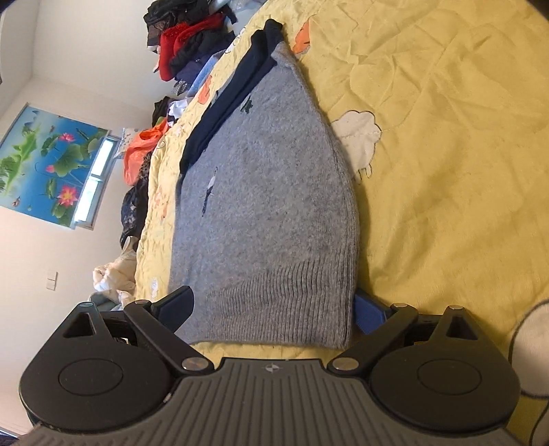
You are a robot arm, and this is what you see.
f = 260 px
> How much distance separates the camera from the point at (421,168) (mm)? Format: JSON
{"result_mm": 123}
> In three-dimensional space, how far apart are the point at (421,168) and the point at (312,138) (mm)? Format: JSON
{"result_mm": 107}
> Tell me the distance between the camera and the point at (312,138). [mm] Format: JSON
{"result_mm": 207}
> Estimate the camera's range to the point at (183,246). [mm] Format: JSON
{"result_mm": 448}
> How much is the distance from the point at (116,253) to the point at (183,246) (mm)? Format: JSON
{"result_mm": 2113}
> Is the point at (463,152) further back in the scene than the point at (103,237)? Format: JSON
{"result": false}
